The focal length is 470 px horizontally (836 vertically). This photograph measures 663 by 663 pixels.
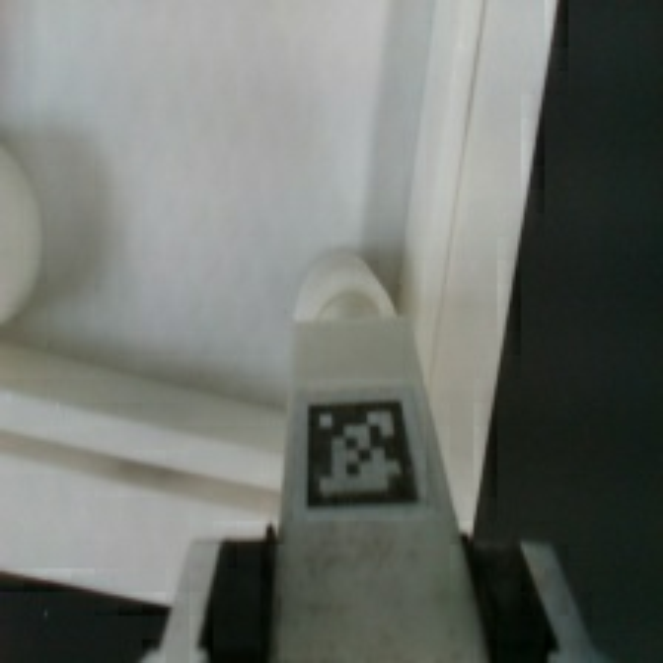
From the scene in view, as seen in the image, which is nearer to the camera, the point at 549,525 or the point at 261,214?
the point at 261,214

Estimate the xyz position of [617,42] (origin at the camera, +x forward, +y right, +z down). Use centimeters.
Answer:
(16.6, 10.0, -5.7)

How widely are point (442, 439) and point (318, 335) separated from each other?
6.3cm

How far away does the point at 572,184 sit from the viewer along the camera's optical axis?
17.1 centimetres

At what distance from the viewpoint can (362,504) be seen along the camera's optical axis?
7.2cm

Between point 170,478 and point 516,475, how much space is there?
12.8cm

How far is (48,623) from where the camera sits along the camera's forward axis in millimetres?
165

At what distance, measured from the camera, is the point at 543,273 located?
17.4cm

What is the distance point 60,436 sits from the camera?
13.2 centimetres

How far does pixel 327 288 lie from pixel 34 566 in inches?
3.80

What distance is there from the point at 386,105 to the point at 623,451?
0.411 ft

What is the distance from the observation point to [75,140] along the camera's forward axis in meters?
0.146

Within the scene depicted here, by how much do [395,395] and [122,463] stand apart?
83 mm

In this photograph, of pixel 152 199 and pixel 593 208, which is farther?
pixel 593 208

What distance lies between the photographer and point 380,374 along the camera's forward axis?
0.103 m

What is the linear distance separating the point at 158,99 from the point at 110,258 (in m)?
0.033

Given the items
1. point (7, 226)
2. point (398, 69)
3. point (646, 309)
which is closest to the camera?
point (7, 226)

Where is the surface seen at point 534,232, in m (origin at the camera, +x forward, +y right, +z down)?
(0.172, 0.072, -0.019)

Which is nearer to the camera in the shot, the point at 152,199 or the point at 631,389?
the point at 152,199

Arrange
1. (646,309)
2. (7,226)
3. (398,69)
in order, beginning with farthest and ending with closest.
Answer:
1. (646,309)
2. (398,69)
3. (7,226)

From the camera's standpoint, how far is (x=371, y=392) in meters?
0.100

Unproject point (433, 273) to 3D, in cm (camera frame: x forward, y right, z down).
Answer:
(14.0, 2.9, -0.9)

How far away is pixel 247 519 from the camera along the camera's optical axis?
142mm
